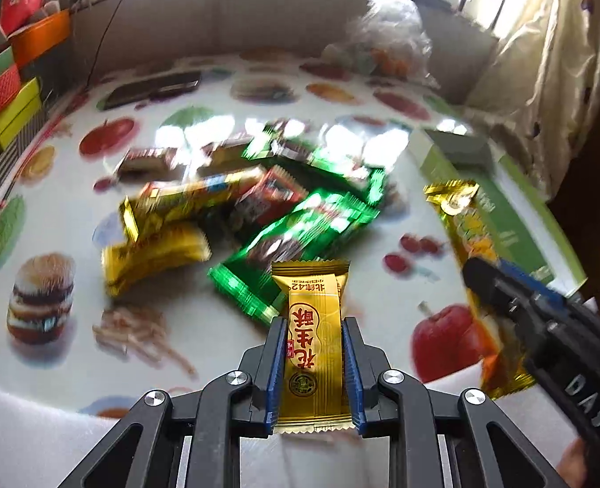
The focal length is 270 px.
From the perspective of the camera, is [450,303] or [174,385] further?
[450,303]

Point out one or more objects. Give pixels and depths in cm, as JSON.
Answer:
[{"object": "golden bar", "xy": [467, 243], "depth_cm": 12.9}, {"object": "table", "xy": [224, 322], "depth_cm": 16.1}, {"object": "small yellow packet", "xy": [313, 349], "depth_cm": 10.3}, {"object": "green box", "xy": [507, 224], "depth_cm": 24.8}]

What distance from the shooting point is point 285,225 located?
191 millimetres

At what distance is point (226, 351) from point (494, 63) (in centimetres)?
89.1

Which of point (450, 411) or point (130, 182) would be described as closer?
point (450, 411)

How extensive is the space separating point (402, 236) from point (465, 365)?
0.118 metres

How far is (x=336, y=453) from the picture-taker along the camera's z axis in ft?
0.400

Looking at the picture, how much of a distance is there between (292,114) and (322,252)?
209 millimetres

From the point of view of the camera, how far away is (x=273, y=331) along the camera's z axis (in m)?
0.105

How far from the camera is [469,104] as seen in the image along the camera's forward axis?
23.33 inches

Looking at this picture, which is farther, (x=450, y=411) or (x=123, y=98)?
(x=123, y=98)

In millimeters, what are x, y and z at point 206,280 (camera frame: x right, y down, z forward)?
(-64, 24, 175)

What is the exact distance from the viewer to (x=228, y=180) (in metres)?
0.191

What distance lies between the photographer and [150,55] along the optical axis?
418mm

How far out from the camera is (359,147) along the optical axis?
28.4cm

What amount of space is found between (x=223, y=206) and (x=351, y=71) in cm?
43.4

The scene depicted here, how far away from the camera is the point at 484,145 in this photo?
0.309 meters

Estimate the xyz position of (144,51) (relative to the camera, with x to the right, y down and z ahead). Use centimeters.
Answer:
(-34.0, -41.8, 40.5)
